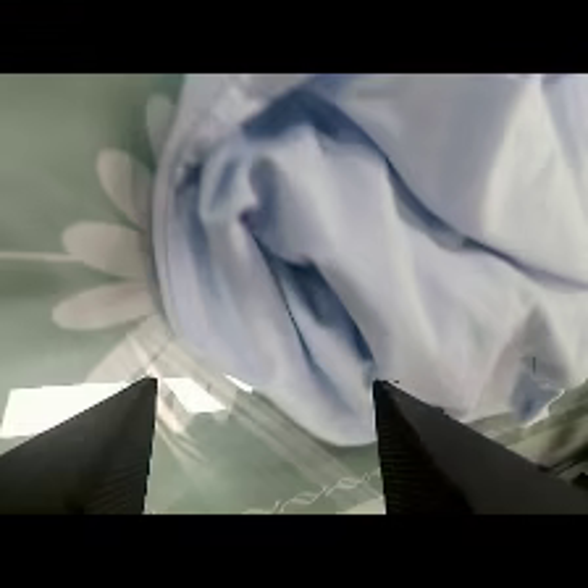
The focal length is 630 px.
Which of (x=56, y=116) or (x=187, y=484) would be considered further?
(x=187, y=484)

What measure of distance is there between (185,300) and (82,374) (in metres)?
0.04

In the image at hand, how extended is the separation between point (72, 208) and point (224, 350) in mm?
72

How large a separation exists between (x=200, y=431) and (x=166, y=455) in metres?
0.02

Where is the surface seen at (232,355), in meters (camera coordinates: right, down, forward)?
(-0.014, 0.018, 0.219)

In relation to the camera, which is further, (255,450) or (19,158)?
(255,450)

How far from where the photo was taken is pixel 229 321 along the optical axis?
0.700ft

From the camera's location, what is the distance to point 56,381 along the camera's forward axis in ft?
0.62

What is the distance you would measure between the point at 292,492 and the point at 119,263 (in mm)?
160

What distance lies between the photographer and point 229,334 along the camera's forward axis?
0.707 feet

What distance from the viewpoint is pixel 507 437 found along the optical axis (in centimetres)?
48.7

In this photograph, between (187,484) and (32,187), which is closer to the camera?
(32,187)

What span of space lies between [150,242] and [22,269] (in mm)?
39

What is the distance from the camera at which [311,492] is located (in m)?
0.31

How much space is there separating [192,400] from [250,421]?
0.118 ft

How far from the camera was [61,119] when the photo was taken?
16.2 cm

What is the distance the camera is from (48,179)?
165 mm

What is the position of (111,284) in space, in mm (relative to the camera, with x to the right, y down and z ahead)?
(-48, -6, 188)

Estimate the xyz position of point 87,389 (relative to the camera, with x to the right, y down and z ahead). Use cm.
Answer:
(-5.8, 2.7, 19.6)

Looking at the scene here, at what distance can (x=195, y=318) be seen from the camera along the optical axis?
20.7cm

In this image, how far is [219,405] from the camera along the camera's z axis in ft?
0.79
